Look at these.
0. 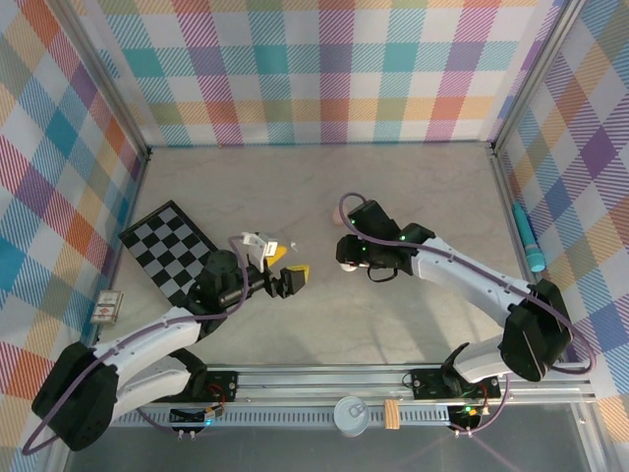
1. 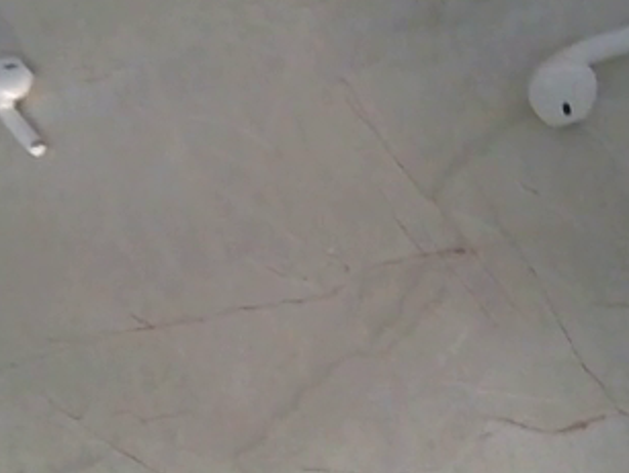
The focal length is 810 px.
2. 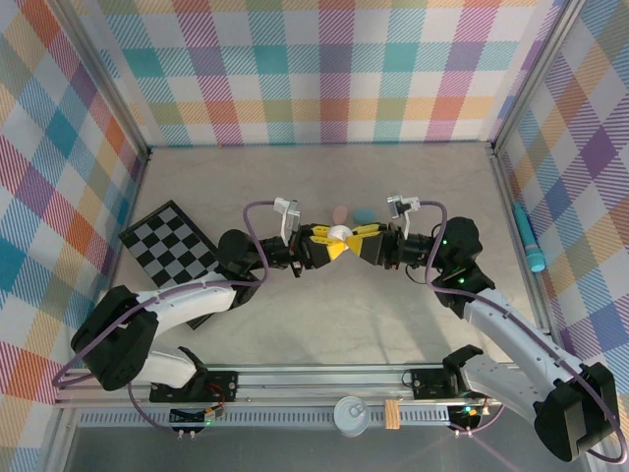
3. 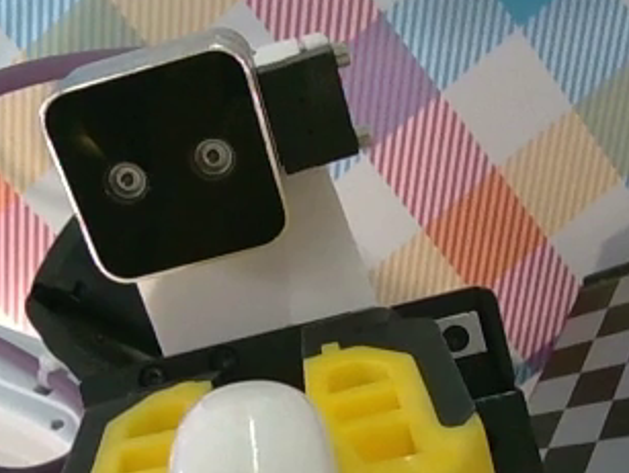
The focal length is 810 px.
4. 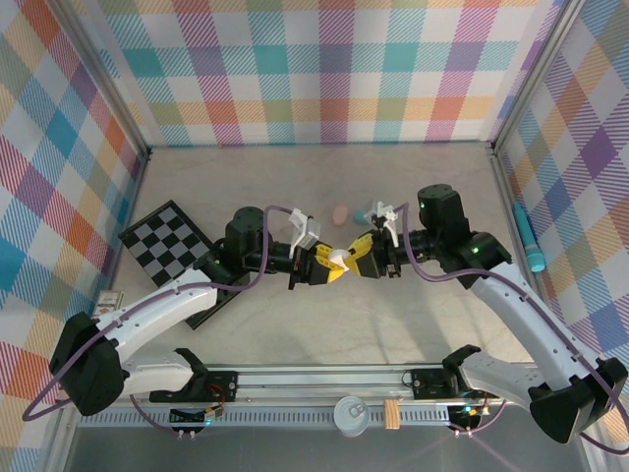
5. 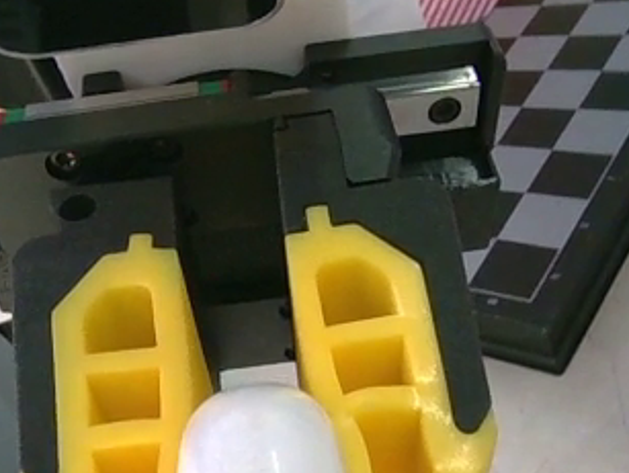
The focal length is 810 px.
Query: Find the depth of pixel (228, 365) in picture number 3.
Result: About 169 millimetres.
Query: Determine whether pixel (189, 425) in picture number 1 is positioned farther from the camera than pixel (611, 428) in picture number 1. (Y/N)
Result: Y.
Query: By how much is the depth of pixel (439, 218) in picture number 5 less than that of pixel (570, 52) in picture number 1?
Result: 90 millimetres.
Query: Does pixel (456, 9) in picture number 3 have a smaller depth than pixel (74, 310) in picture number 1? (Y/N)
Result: N.
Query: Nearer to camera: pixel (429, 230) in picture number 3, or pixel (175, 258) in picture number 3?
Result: Pixel (175, 258) in picture number 3.
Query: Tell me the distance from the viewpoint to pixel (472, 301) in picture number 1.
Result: About 215 millimetres.
